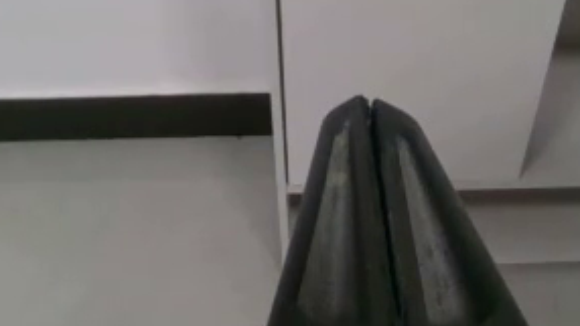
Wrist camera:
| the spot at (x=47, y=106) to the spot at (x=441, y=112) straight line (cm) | 56.1 |
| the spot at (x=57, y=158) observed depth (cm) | 91.3 |
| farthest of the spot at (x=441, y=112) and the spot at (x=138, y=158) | spot at (x=138, y=158) |
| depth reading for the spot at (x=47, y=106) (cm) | 93.3 |
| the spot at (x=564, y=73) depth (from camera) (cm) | 83.6 |
